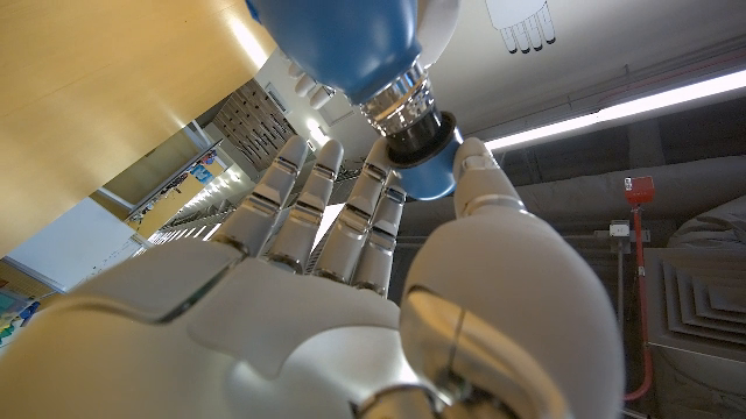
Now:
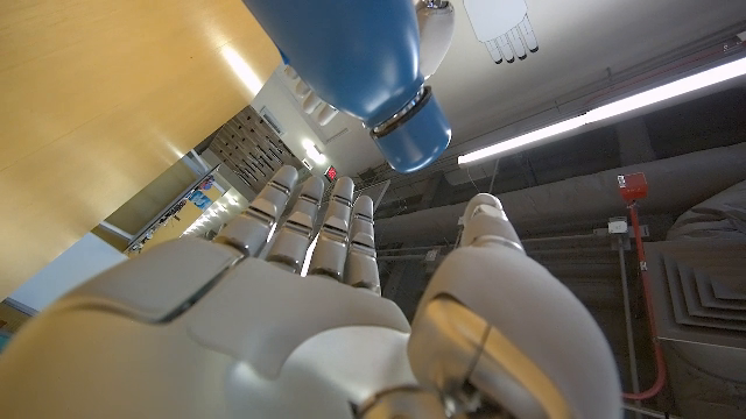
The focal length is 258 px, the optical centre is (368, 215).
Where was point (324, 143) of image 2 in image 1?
[329, 125]
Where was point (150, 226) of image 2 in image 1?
[151, 197]
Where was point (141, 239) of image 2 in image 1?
[142, 209]
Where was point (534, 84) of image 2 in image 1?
[548, 77]
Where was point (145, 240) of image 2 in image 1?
[145, 210]
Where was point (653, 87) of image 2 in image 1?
[671, 89]
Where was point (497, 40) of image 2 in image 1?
[513, 28]
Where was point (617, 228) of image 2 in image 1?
[618, 231]
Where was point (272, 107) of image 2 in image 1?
[277, 84]
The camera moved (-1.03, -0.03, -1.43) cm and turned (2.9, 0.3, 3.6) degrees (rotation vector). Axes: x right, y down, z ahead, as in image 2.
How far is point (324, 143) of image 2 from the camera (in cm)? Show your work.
In image 1: (329, 125)
Lens distortion: small
Corrected for the turn = (329, 125) rotated by (-2.9, -0.3, -3.6) degrees = (323, 142)
Shift in x = 323 - 324 = -1 px, too small to triangulate
Depth ≈ 470.8 cm
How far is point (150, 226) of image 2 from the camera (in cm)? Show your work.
In image 1: (151, 197)
Lens distortion: small
Corrected for the turn = (151, 197) rotated by (-2.9, -0.3, -3.6) degrees = (149, 224)
Shift in y = 224 - 226 = -2 px, too small to triangulate
Depth ≈ 287.2 cm
